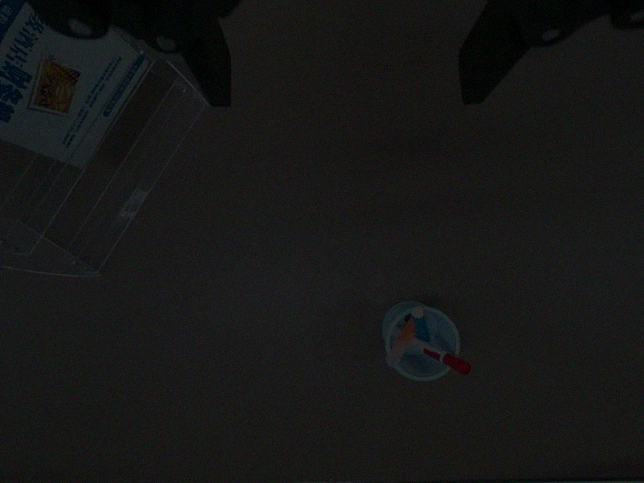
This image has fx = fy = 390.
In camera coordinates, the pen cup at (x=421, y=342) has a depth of 49 cm.
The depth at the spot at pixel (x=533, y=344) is 56 cm.
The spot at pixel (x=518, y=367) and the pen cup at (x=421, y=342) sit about 18 cm from each other.
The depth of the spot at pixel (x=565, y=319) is 56 cm.
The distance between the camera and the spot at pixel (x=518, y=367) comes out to 56 cm.
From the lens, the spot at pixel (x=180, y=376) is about 58 cm away.
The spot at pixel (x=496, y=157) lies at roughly 58 cm from the camera.
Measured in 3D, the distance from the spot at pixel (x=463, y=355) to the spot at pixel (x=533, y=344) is 10 cm.
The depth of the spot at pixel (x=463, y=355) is 56 cm.
